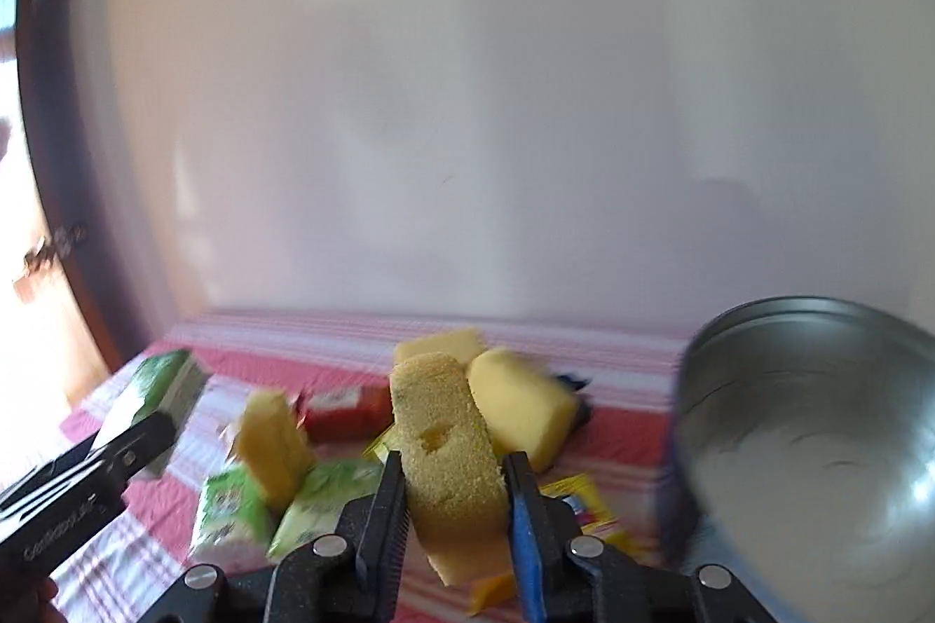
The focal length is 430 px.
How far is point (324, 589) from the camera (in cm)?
6.6
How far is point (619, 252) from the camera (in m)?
0.323
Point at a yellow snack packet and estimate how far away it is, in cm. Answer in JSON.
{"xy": [579, 491], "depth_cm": 19.3}
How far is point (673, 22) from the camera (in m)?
0.205
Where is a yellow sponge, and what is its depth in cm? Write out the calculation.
Location: (454, 478)
Edges: (405, 478), (494, 456)
Apparent size = √((494 − 405)² + (478 − 456)²) = 92 px
Actual size ≈ 2.3 cm
Depth = focal length × actual size / apparent size = 430 × 2.3 / 92 = 10.7 cm
